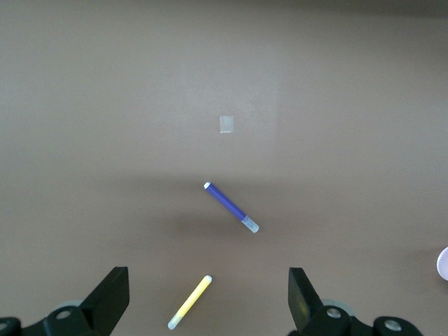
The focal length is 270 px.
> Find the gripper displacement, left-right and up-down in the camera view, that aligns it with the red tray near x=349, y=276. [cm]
Not in view
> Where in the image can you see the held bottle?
Not found
> sideways + vertical offset from gripper axis to the yellow pen near x=190, y=302
[cm]
6.1 to the left, 22.6 down
> the depth at the purple pen in cm? Just the number.
50.9
